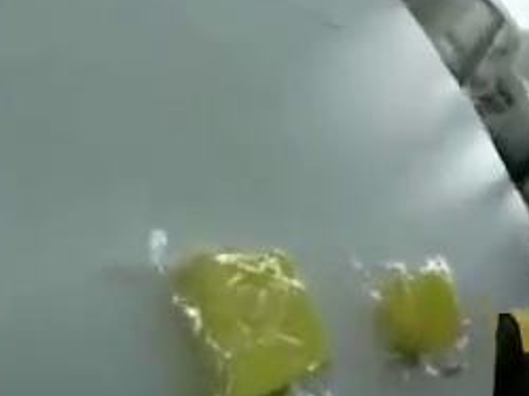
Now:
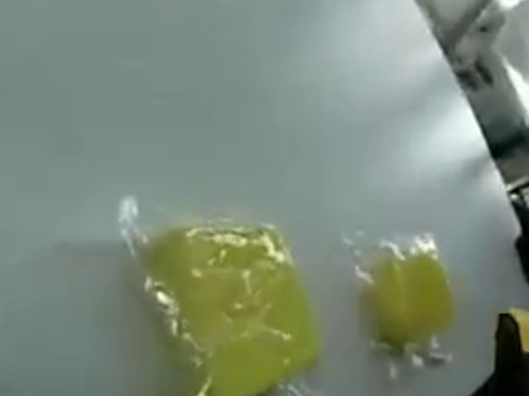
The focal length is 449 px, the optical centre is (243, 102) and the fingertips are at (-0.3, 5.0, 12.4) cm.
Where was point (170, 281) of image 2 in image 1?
[195, 297]
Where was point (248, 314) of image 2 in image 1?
[263, 323]
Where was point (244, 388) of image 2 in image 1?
[261, 386]
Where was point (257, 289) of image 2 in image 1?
[269, 302]
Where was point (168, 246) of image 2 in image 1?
[192, 268]
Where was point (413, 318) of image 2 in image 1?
[423, 330]
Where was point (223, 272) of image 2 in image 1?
[240, 289]
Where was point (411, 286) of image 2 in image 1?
[420, 303]
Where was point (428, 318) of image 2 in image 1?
[437, 330]
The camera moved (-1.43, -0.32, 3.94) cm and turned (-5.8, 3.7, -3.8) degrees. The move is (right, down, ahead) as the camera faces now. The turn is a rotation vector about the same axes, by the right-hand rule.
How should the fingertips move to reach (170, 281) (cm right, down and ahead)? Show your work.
Match in image 1: (195, 297)
Lens distortion: too large to triangulate
Depth by eye: about 18.4 cm
Right of the camera: about -3.2 cm
Down from the camera: about 7.9 cm
From the fingertips = (right, down, depth) - fingertips = (-3.2, 7.9, 18.4) - (-0.3, 5.0, 12.4) = (-2.9, 2.9, 6.0) cm
Would the fingertips close on that exact spot? no
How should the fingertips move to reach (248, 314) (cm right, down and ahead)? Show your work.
Match in image 1: (263, 323)
Lens distortion: too large to triangulate
Depth by eye: about 19.4 cm
Right of the camera: about 0.2 cm
Down from the camera: about 9.9 cm
From the fingertips = (right, down, depth) - fingertips = (0.2, 9.9, 19.4) - (-0.3, 5.0, 12.4) = (0.5, 4.9, 7.0) cm
Would the fingertips close on that exact spot? no
